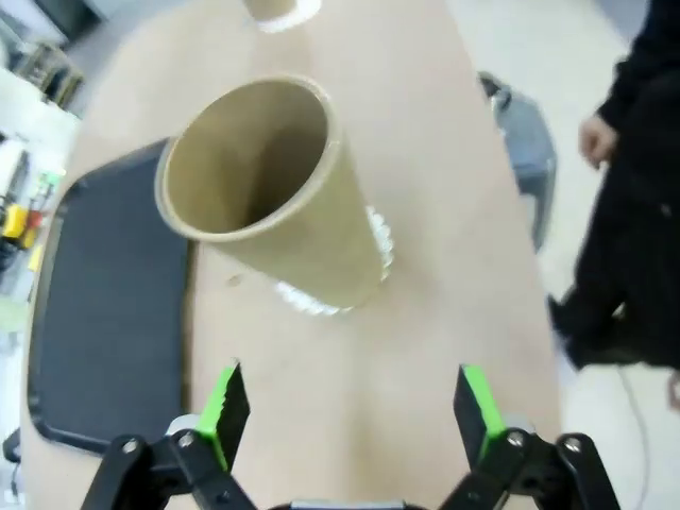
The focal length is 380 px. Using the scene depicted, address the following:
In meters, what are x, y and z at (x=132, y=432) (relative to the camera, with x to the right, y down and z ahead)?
(-0.191, 0.150, 0.292)

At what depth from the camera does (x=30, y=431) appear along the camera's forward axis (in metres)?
0.34

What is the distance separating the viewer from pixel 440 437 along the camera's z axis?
236 millimetres

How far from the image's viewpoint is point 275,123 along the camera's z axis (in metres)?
0.18

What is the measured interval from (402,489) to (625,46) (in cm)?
208.9

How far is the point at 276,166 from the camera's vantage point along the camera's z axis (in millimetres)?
205

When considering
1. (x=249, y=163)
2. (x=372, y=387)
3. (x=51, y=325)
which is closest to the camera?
(x=249, y=163)

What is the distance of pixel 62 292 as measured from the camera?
0.38 metres

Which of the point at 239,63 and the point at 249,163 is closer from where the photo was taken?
the point at 249,163

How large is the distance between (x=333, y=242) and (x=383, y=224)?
132 mm

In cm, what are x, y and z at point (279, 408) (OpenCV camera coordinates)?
(-4.7, 10.5, 27.2)

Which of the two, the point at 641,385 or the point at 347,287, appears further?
the point at 641,385

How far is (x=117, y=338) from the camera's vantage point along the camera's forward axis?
331mm

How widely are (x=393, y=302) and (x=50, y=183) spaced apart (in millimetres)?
792

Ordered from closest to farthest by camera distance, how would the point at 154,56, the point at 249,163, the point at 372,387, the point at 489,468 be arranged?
the point at 489,468 < the point at 249,163 < the point at 372,387 < the point at 154,56

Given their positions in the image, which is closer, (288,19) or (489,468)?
(489,468)

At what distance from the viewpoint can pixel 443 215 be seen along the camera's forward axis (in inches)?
11.36

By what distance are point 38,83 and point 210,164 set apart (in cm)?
343.1

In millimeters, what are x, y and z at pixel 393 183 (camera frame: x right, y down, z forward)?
(42, -69, 310)

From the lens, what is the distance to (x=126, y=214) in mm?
384

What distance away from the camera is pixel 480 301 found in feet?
0.85

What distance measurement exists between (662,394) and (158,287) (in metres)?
1.27

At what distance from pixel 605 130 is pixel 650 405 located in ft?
2.93
